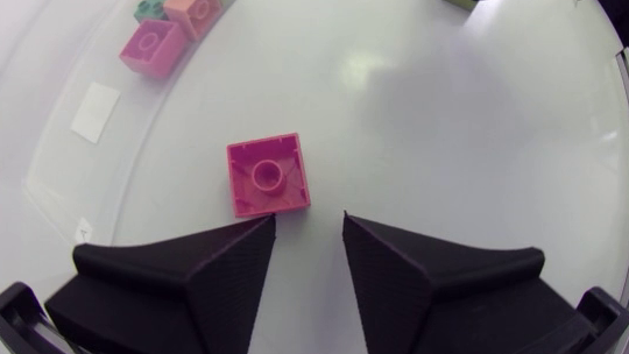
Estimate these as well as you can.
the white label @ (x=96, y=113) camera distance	5 in
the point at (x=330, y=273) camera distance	5 in
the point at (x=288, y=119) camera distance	5 in
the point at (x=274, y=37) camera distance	6 in
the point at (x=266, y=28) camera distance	6 in
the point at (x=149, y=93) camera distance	5 in
